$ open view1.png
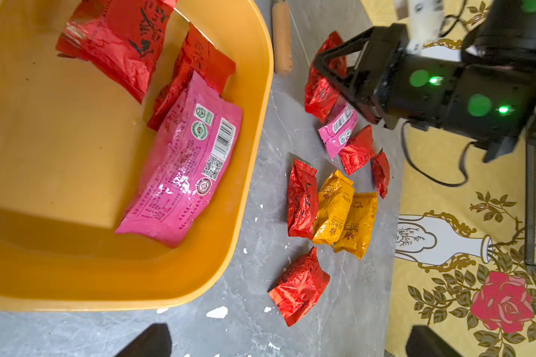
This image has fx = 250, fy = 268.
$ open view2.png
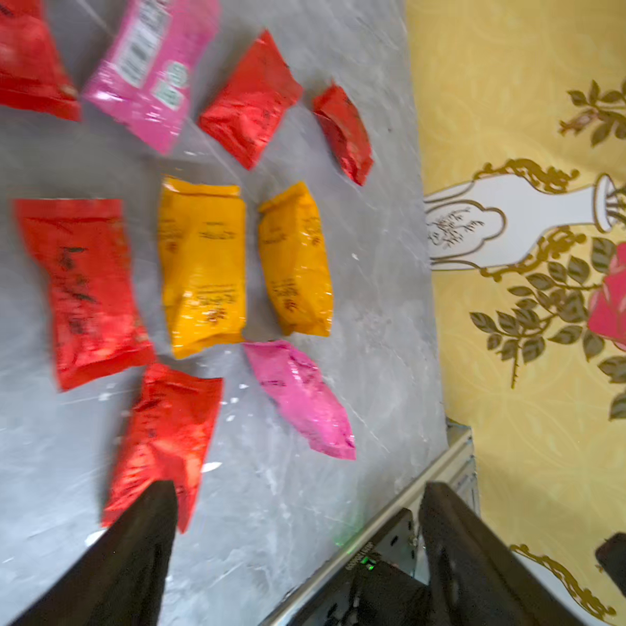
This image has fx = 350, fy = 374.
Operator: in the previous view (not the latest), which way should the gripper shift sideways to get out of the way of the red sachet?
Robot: right
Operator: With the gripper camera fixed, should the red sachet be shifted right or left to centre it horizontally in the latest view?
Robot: right
